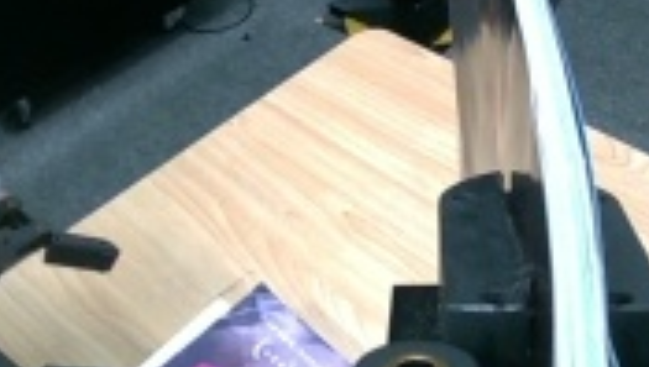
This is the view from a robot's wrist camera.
the spot at x=116, y=42 depth estimate: 6 ft
lens-to-spot at x=220, y=227 distance: 2 ft
camera proximity the spot at x=391, y=224 vs the spot at x=46, y=1: the spot at x=391, y=224
lens-to-spot at x=432, y=75 distance: 2 ft
the spot at x=101, y=68 depth value: 6 ft
camera-to-spot at x=205, y=101 distance: 6 ft
distance from the spot at x=432, y=75 to the spot at x=205, y=101: 4 ft
